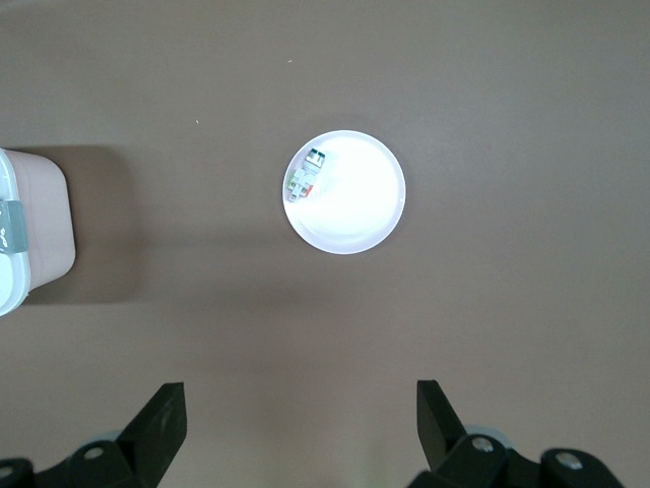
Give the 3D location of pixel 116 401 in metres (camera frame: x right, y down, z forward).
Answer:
(-0.371, 0.273, 0.685)

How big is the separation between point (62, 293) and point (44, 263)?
0.417 ft

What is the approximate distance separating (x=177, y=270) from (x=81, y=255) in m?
0.163

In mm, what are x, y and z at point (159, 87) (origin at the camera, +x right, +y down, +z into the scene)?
(-258, -243, 601)

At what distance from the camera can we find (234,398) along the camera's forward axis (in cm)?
67.3

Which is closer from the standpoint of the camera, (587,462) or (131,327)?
(587,462)

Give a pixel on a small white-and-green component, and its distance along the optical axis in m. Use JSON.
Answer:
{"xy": [305, 176], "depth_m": 0.578}

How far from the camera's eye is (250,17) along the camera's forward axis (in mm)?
580

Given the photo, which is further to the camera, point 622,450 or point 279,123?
point 622,450

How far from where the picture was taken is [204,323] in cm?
65.6

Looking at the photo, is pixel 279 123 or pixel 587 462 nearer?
pixel 587 462

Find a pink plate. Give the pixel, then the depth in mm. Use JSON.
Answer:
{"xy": [354, 214], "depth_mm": 614}

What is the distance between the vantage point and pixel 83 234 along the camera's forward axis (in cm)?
64.2

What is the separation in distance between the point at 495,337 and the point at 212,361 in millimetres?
470

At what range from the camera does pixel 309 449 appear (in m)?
0.682

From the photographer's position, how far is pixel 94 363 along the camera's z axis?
0.676 m

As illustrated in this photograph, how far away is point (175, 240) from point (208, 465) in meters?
0.405

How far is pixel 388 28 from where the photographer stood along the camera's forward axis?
0.574 meters

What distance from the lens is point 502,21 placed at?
0.565m
